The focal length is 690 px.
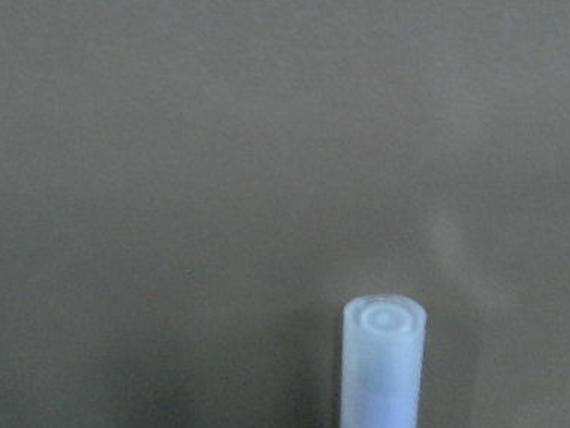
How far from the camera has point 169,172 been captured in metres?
0.13

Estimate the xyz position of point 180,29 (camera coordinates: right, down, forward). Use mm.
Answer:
(-18, -32, 118)

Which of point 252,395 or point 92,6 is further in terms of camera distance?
point 252,395

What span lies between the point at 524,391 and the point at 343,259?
0.05 m

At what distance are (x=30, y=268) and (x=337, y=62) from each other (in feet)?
0.24

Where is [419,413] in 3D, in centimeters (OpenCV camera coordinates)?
(2.9, 4.3, 15.4)

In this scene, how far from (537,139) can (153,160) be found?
0.07 metres

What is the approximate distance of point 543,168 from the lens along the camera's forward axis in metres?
0.13

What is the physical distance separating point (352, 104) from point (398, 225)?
2.6 cm

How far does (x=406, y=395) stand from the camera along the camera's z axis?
5.42 inches

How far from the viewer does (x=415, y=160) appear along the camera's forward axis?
5.05 inches

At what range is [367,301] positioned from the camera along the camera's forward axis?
5.48 inches

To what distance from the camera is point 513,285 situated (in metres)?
0.14

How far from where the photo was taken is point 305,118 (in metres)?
0.12

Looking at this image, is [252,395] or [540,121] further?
[252,395]

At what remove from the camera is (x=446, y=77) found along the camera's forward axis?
0.398 feet

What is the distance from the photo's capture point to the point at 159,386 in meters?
0.15

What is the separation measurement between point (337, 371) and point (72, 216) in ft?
0.21

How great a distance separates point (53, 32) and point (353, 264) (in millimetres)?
70

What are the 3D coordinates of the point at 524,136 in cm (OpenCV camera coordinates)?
(4.4, -1.4, 12.6)
